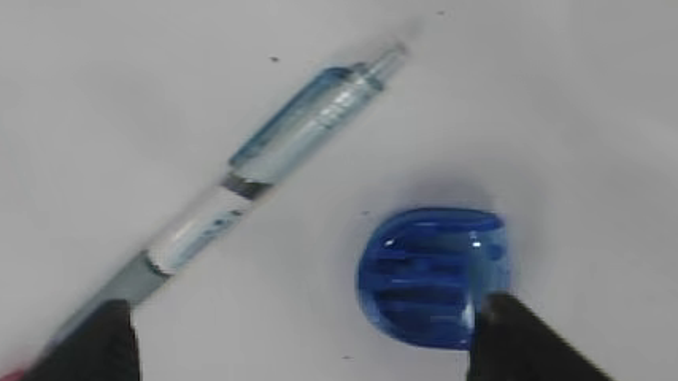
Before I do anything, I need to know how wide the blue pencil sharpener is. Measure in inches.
The blue pencil sharpener: about 1.7 in.
